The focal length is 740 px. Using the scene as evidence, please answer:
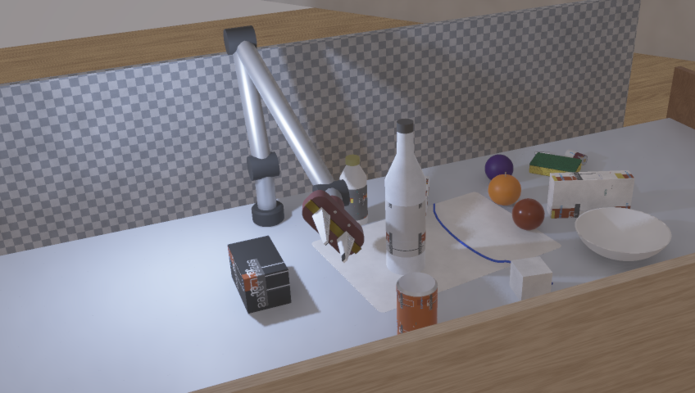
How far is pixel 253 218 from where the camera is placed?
1.62 metres

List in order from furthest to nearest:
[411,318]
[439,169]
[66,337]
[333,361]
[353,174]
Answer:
1. [439,169]
2. [353,174]
3. [66,337]
4. [411,318]
5. [333,361]

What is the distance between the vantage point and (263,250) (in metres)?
1.38

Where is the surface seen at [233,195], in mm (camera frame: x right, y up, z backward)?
(-291, 3, -1909)

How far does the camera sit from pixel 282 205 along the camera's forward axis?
163.0cm

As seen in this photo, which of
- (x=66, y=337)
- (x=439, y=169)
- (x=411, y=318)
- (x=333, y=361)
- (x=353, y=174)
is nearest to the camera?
(x=333, y=361)

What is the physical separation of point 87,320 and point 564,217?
98.3 cm

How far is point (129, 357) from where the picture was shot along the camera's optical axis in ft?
4.08

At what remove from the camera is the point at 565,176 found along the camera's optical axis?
5.153 feet

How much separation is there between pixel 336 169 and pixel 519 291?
77.1cm

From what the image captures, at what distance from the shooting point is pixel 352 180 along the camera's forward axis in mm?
1551

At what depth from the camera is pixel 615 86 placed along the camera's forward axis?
7.236ft

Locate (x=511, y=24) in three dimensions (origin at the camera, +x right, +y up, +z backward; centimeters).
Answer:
(43.9, 46.1, -198.7)

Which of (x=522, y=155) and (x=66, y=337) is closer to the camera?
(x=66, y=337)

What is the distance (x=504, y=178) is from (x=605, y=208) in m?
0.22

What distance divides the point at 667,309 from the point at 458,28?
1.07 m

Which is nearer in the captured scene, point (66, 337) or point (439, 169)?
point (66, 337)

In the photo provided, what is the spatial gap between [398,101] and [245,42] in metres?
0.56

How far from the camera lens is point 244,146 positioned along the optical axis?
1861mm

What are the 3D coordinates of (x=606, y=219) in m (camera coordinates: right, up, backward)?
(0.534, -0.046, -1.532)

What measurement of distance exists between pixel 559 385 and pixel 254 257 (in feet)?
1.92

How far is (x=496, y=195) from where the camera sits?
162.6cm
